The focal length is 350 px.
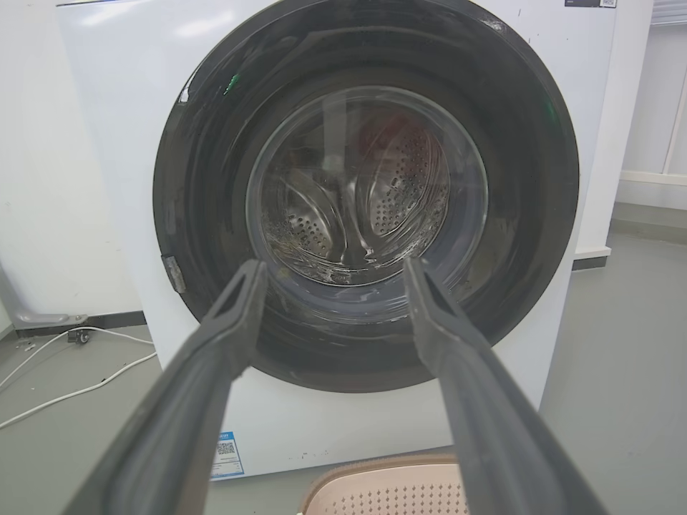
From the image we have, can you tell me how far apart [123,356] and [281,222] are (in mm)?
801

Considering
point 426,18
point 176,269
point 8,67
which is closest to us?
point 426,18

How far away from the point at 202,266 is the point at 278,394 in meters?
0.242

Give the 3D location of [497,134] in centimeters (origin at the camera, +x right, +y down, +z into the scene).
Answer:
(17.1, -13.7, 38.8)

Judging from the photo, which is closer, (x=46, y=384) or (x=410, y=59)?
(x=410, y=59)

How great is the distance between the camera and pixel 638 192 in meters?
1.668

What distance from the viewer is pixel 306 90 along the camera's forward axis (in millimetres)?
364

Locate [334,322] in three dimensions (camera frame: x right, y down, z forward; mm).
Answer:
(-13, 90, 496)

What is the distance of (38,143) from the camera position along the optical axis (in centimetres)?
85.9

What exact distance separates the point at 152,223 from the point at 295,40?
25.9 cm

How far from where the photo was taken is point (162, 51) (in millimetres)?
343

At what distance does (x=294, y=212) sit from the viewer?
1.538 ft

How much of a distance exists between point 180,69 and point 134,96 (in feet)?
0.185

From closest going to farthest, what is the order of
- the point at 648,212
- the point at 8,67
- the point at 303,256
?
the point at 303,256 → the point at 8,67 → the point at 648,212

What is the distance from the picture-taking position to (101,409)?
0.809 meters

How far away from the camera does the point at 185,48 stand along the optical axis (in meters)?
0.345

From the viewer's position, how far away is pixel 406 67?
0.355 meters

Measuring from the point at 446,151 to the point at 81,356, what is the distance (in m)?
1.110

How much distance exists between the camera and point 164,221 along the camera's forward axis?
0.385 m

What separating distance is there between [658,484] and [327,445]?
22.02 inches

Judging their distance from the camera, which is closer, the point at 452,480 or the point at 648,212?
the point at 452,480

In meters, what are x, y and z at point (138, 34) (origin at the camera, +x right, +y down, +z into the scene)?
(-0.204, -0.221, 0.334)

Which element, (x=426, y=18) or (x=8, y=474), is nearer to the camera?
(x=426, y=18)
